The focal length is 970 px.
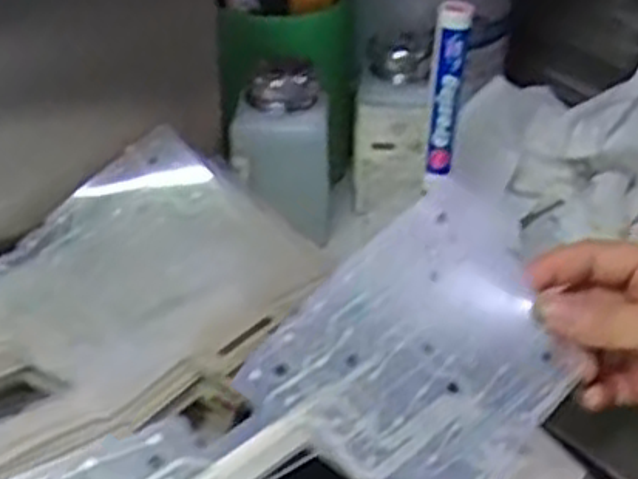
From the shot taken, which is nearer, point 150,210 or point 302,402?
point 302,402

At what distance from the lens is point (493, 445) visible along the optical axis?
1.215 feet

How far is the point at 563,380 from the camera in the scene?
400 mm

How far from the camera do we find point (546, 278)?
42.6 centimetres

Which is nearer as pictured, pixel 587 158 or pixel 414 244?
pixel 414 244

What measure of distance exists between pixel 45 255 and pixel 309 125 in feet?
0.51

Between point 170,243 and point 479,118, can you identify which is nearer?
point 170,243

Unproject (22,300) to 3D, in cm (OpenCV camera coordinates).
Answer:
(-13.2, 2.7, 45.3)

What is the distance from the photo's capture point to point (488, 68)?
0.61m

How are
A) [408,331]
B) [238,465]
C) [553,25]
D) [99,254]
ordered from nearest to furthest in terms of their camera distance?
1. [238,465]
2. [408,331]
3. [99,254]
4. [553,25]

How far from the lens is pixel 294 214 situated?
1.800ft

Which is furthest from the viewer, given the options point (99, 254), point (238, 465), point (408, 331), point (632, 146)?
point (632, 146)

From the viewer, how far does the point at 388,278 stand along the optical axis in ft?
1.28

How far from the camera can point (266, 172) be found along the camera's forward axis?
1.775ft

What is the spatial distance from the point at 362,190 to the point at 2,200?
0.666 ft

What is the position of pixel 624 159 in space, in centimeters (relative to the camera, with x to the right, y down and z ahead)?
(18.6, -4.9, 58.0)

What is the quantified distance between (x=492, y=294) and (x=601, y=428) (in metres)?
0.08

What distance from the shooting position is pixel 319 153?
550mm

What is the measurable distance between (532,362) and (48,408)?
0.645 feet

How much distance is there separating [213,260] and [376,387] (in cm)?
13.9

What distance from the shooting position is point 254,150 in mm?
535

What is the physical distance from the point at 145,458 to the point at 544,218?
0.34 metres

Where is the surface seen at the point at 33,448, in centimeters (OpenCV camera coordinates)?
(-10.7, 7.9, 38.2)
